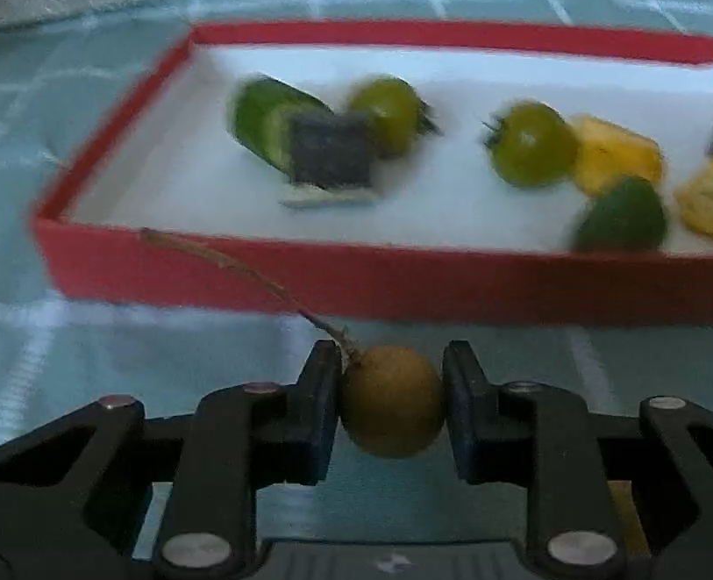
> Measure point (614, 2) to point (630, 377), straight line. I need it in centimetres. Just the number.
38.8
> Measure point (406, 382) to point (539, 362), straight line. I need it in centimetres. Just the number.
7.7
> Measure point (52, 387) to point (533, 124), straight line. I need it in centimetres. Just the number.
19.7
